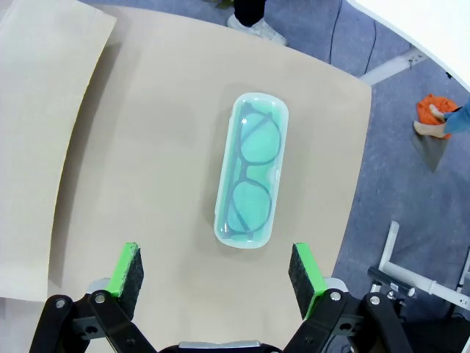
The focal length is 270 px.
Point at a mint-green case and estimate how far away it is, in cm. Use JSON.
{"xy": [248, 185], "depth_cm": 26.8}
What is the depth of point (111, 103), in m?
0.270
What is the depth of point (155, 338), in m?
0.280
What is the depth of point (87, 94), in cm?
26.5
